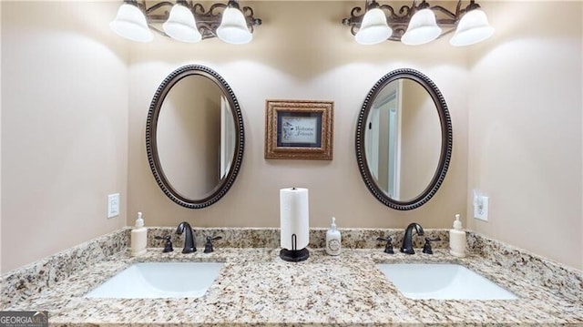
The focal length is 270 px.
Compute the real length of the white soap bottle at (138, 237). 0.20 metres
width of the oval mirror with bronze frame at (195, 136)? 0.47 metres
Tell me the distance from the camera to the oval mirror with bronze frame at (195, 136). 1.33 metres
